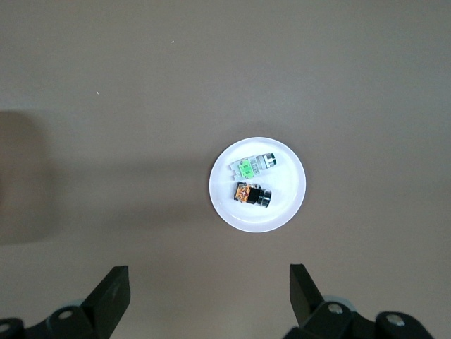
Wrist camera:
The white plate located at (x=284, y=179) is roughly 184 millimeters across.
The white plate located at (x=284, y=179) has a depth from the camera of 529 millimeters.
